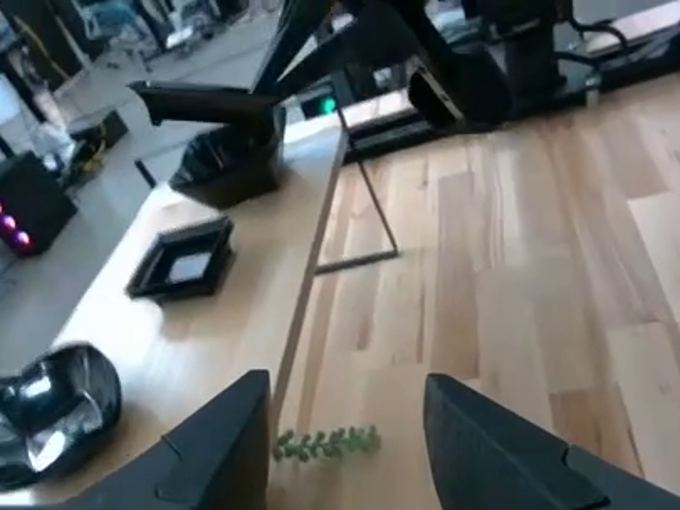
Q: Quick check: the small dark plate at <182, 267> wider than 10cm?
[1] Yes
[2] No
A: [2]
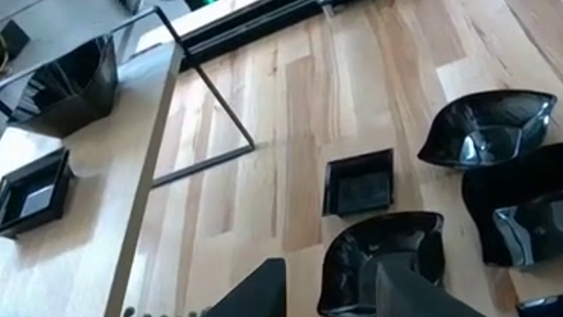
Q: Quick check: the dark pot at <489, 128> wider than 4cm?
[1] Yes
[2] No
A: [1]
